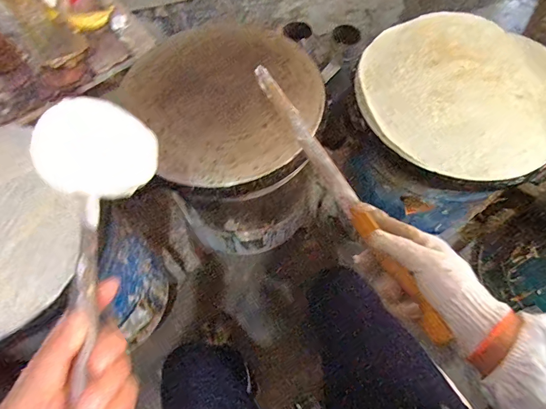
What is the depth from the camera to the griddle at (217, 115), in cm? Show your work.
Opposite edges: (157, 173), (320, 71)
Actual size parallel to the image plane ≈ 36.5 cm
Size in pixels = sqrt((320 - 157)^2 + (173 - 71)^2) = 192 px
Focal length ≈ 380 px
Depth = focal length * actual size / size in pixels = 380 * 36.5 / 192 = 72.2 cm
